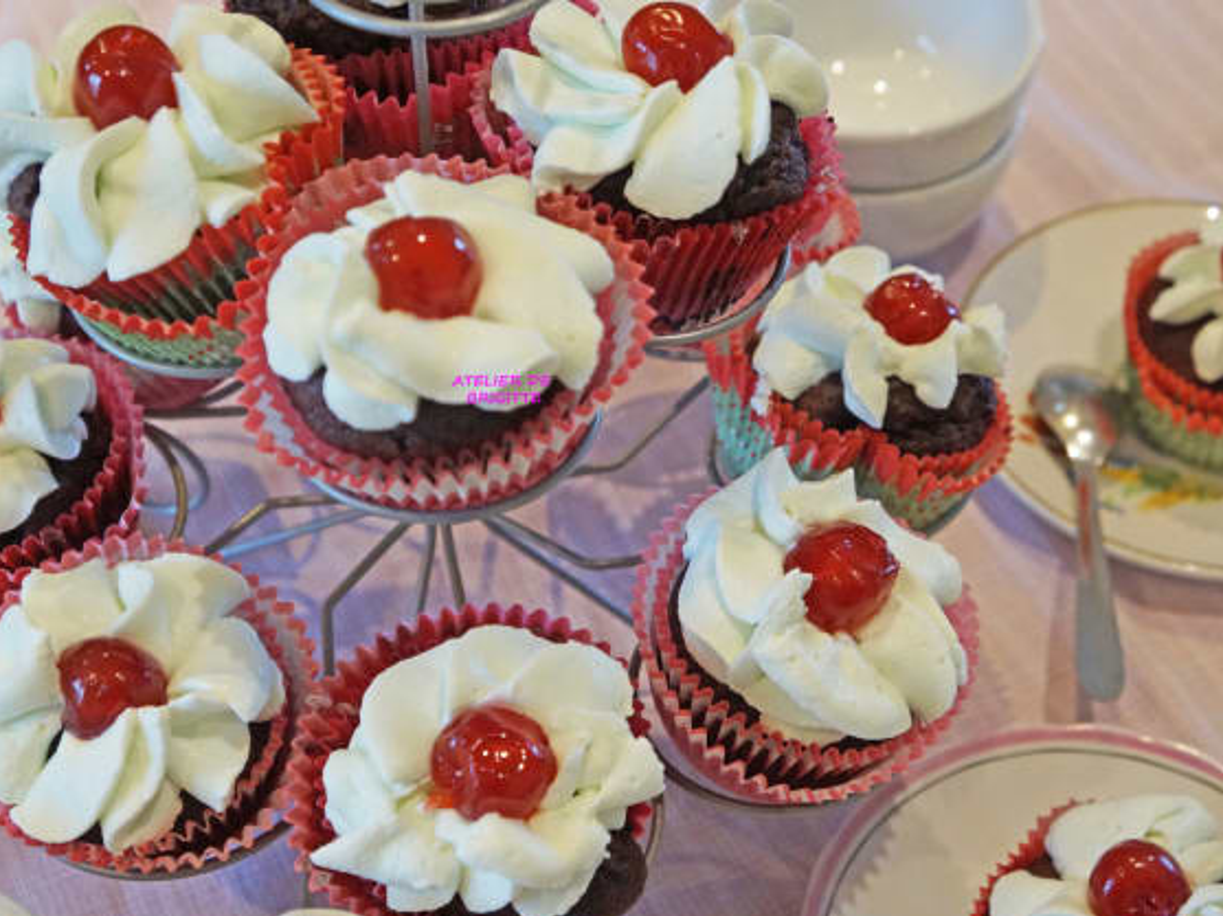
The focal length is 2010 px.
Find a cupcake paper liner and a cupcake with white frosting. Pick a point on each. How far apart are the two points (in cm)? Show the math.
Cupcake paper liner: at (468, 464), depth ≈ 34.9 cm
Cupcake with white frosting: at (435, 330), depth ≈ 33.1 cm
Offset in the image plane ≈ 2.2 cm
Depth offset = 34.9 − 33.1 = 1.8 cm
Total distance = √(offset in the image plane² + depth offset²) = √(2.2² + 1.8²) = 2.8 cm
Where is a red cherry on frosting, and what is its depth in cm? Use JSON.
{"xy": [492, 763], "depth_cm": 34.3}
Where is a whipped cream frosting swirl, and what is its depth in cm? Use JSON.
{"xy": [486, 842], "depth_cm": 33.9}
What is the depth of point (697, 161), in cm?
37.7
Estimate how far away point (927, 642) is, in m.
0.384
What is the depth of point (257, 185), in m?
0.376
